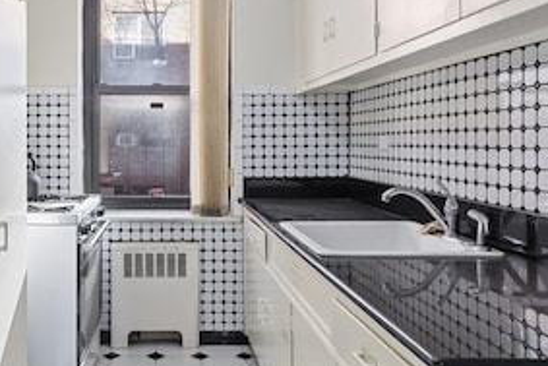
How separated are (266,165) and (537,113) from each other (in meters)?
1.76

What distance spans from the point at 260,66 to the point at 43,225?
5.53 ft

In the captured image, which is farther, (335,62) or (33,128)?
(33,128)

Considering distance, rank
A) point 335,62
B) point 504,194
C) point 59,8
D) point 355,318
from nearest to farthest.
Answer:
point 355,318 < point 504,194 < point 335,62 < point 59,8

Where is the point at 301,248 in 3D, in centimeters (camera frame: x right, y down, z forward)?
(7, 20, 182)

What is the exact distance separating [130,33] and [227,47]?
2.06 ft

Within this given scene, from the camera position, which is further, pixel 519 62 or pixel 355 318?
pixel 519 62

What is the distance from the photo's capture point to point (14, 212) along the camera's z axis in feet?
5.54

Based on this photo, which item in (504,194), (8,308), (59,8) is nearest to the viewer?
(8,308)

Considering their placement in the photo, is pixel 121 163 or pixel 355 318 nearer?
pixel 355 318

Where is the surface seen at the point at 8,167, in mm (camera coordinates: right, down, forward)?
(-820, -46, 1607)

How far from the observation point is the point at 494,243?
1955 mm

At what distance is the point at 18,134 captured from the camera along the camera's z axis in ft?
5.64

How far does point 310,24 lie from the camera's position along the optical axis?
2.94m

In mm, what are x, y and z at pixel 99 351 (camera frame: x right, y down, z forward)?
(-969, 930, 3009)

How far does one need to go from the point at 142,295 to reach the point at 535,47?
224cm

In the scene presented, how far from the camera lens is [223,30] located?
322cm

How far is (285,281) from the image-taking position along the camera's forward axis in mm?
2168

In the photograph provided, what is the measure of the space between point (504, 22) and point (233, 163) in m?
2.08

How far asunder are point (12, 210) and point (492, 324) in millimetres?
1326

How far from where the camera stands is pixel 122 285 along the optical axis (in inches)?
122

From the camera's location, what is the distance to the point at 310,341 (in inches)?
70.6

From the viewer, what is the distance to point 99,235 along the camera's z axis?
9.05ft
